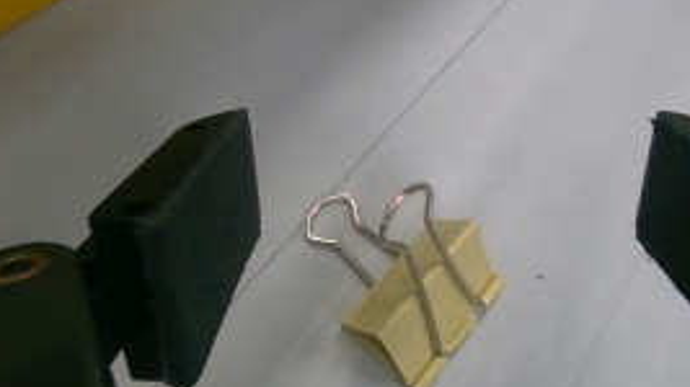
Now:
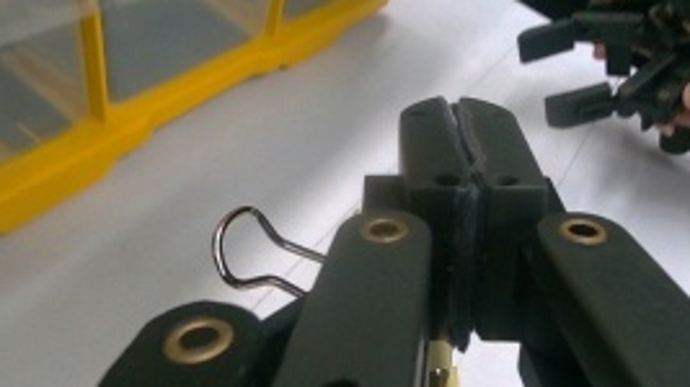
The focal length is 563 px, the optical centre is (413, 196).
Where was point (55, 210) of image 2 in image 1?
[66, 0]
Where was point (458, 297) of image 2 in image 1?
on the gripper
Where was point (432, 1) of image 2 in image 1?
out of view
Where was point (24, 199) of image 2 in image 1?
out of view
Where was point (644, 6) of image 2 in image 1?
out of view
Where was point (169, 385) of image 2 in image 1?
on the gripper
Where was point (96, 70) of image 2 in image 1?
out of view
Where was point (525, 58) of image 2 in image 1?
out of view
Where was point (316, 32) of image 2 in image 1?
out of view
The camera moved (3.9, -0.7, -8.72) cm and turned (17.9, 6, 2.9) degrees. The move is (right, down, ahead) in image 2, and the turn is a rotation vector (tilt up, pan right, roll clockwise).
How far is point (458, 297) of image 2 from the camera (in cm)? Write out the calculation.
In image 1: it moves with the camera, so can't triangulate
Depth by eye ≈ 9.5 cm
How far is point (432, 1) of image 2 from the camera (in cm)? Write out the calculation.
In image 1: out of view, so can't triangulate
Depth by eye ≈ 50.0 cm
